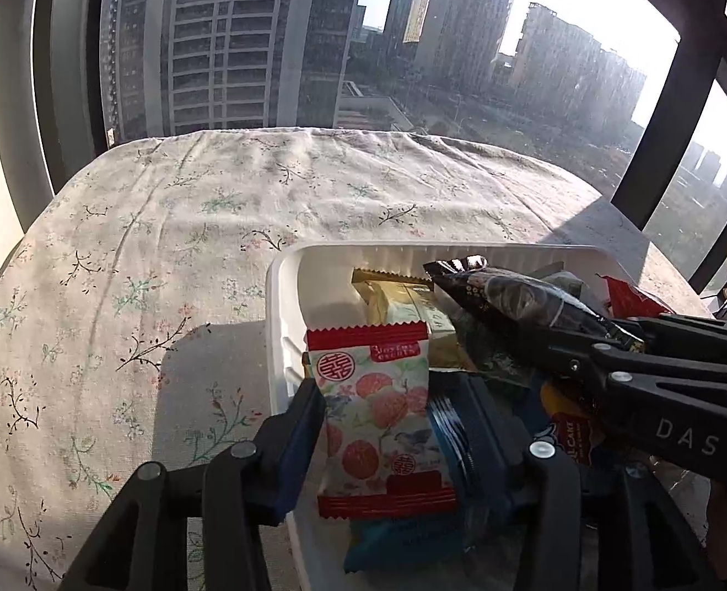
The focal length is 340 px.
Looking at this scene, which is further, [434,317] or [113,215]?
[113,215]

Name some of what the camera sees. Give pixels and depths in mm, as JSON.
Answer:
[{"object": "black packet", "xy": [518, 297], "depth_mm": 146}, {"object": "lychee-print snack packet", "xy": [377, 413], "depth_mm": 105}, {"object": "white bin", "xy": [281, 314], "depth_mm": 150}]

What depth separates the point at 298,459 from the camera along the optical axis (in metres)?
0.081

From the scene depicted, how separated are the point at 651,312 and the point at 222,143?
443 millimetres

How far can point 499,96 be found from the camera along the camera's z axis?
1.514 ft

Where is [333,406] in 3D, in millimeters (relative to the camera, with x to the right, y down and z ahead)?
(-10, 37, 108)

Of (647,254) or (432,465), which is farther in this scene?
(647,254)

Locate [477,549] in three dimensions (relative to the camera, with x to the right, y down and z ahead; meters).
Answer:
(0.045, 0.107, 0.106)

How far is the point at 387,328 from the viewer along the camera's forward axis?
11.9 centimetres

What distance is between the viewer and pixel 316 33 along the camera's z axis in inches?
14.04

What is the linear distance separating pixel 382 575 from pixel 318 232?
217 millimetres

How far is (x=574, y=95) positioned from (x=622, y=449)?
63.9 centimetres

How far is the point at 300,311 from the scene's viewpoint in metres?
0.179

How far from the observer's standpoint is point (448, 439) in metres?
0.100

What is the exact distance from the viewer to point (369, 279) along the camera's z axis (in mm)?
189

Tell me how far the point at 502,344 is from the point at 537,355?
2.2 cm

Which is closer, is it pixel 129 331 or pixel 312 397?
pixel 312 397

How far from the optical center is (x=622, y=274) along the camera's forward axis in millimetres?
224
